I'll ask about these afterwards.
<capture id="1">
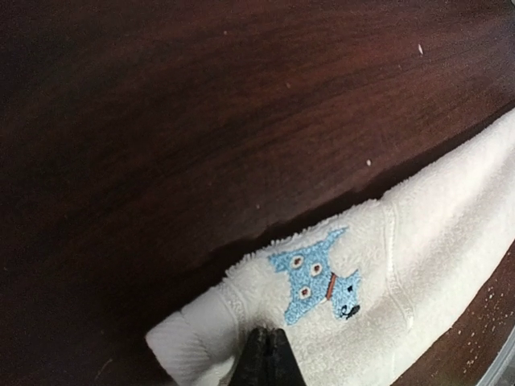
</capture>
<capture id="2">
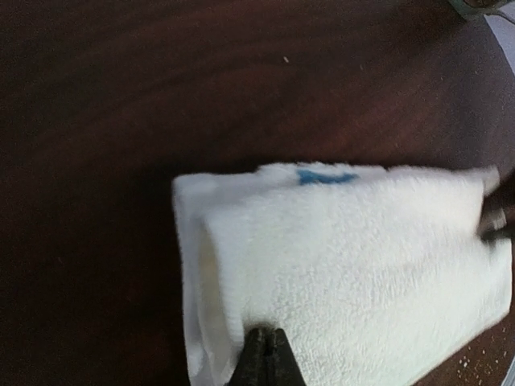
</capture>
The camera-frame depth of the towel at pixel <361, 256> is five inches.
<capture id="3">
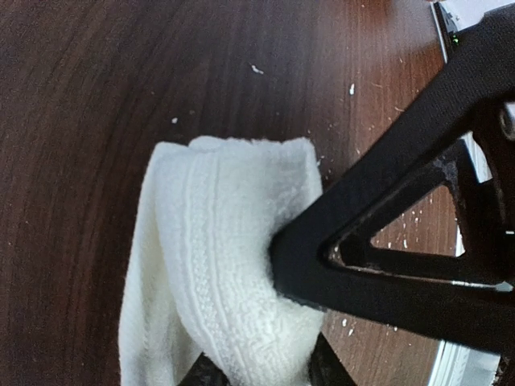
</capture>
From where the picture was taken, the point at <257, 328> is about three inches away.
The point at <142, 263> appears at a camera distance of three inches.
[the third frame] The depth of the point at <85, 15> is three inches.
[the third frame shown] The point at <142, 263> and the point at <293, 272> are two inches apart.
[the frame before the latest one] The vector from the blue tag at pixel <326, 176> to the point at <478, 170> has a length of seven inches.
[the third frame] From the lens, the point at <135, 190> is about four inches away.
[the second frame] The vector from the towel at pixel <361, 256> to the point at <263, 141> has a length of three inches.
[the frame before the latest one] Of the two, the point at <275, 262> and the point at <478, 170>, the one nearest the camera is the point at <275, 262>.
